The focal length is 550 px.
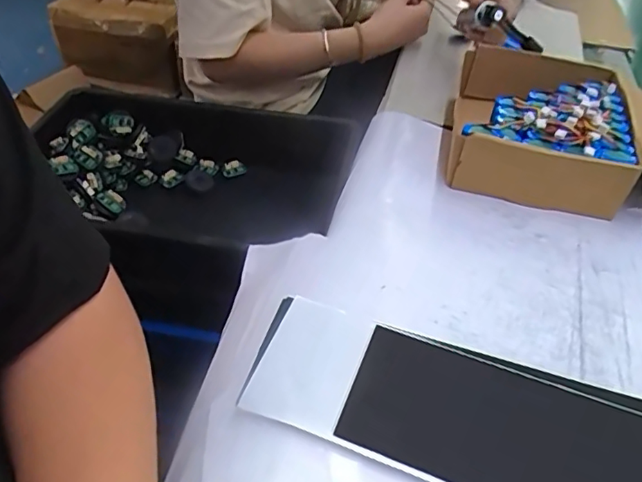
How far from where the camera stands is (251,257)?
21.07 inches

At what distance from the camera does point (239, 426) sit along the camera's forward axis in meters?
0.386

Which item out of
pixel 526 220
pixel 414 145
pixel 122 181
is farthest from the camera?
pixel 122 181

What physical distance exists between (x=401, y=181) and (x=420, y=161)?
1.74 inches

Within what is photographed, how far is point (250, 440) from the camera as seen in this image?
377mm

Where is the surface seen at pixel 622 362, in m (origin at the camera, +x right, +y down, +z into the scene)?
(0.238, 0.096, 0.432)

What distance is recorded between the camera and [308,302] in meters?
0.445

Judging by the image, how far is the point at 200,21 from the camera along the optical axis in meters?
0.738

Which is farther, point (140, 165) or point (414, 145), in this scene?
point (140, 165)

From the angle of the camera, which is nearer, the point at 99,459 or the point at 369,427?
the point at 99,459

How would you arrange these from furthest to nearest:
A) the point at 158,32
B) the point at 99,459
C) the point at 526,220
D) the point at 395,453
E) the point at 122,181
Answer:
1. the point at 158,32
2. the point at 122,181
3. the point at 526,220
4. the point at 395,453
5. the point at 99,459

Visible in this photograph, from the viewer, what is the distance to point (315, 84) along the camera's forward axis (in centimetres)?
96.1

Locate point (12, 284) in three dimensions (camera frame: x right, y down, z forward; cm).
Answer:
(-16.6, 2.4, 29.5)

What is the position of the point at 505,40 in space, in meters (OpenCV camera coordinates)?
(0.224, -0.244, 0.666)

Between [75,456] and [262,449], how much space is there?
0.123 metres

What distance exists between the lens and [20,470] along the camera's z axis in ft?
0.986

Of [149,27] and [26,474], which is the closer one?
[26,474]

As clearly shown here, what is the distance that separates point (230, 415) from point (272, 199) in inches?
15.42

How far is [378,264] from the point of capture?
491 millimetres

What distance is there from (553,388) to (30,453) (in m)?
0.345

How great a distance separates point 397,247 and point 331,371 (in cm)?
16.2

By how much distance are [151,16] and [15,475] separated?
1459mm

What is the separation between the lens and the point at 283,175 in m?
0.748
